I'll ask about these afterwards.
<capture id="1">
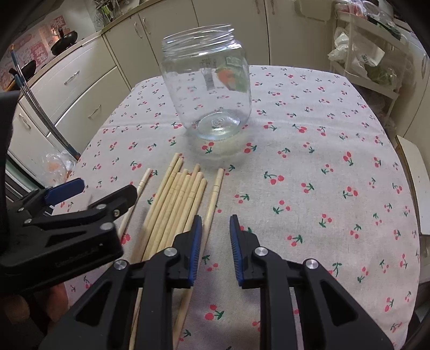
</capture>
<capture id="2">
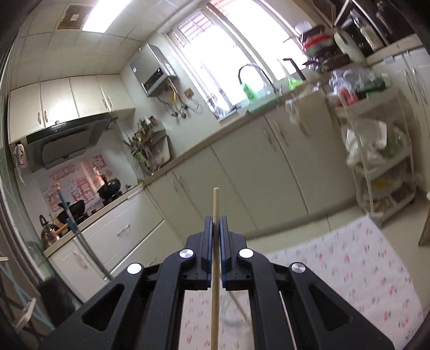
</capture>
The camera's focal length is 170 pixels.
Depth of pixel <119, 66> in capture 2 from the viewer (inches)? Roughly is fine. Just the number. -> 61
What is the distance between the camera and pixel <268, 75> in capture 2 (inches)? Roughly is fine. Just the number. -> 49
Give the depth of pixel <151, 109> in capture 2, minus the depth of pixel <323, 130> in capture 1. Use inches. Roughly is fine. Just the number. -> 60
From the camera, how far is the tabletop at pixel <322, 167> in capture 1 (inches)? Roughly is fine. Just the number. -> 5
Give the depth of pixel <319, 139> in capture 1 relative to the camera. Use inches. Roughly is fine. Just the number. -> 6
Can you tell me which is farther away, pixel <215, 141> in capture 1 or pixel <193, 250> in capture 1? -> pixel <215, 141> in capture 1
